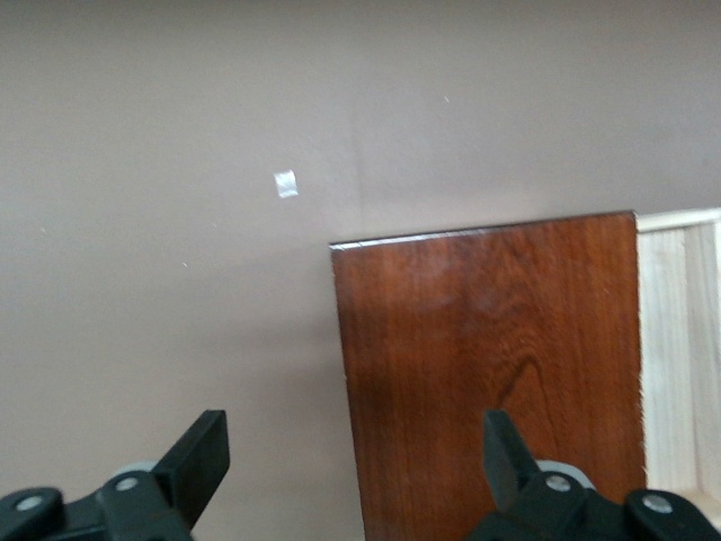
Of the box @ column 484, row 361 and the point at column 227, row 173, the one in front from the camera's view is the box @ column 484, row 361.
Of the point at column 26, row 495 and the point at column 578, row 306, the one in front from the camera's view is the point at column 26, row 495.
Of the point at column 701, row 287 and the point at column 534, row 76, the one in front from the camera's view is the point at column 701, row 287.
